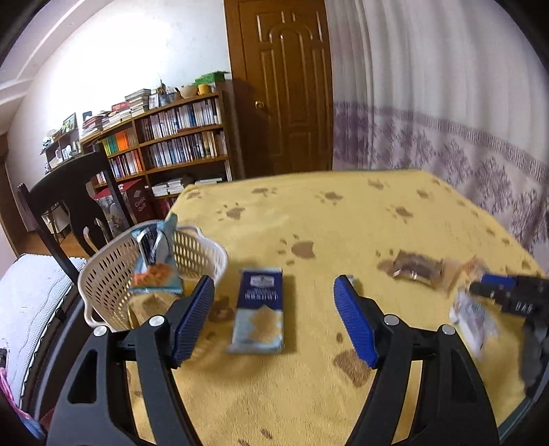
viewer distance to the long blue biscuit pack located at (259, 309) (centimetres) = 23
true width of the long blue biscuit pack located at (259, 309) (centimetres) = 5
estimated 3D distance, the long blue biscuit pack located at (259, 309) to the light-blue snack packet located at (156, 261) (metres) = 0.14
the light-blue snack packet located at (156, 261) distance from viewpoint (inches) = 9
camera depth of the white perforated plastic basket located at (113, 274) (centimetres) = 22
